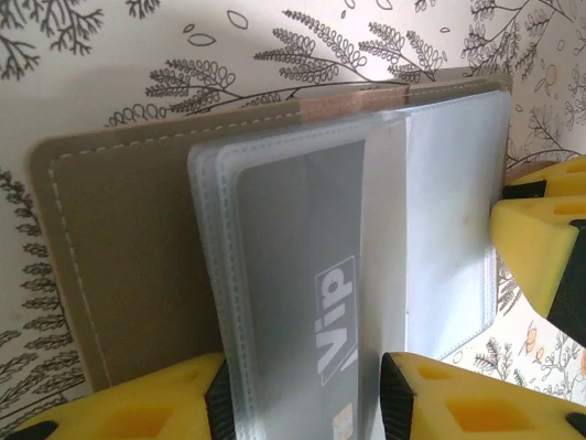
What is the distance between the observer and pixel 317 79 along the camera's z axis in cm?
11.3

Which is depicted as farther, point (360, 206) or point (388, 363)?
point (360, 206)

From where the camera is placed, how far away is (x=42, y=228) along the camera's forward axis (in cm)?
8.2

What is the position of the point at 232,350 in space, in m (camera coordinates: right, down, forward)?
(-0.013, 0.028, 0.092)

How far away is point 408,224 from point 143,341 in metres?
0.08

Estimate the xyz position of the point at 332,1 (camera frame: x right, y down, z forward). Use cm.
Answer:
(1.0, -5.7, 11.0)

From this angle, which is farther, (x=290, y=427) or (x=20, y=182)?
(x=290, y=427)

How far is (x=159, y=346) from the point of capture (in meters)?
0.10

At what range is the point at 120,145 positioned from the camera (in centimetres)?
8.5

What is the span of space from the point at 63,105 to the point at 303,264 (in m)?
0.06

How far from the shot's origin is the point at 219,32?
0.311 feet

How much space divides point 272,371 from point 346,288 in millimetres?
27

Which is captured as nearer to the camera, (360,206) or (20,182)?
(20,182)

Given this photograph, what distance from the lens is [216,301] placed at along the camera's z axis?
0.291 feet

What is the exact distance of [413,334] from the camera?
0.14 meters

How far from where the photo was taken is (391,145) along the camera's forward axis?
114 millimetres

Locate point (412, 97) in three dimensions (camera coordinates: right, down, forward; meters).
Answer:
(0.036, -0.036, 0.126)

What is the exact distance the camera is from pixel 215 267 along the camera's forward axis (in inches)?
3.40

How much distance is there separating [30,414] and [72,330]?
0.02m

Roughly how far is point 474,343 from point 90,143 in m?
0.17
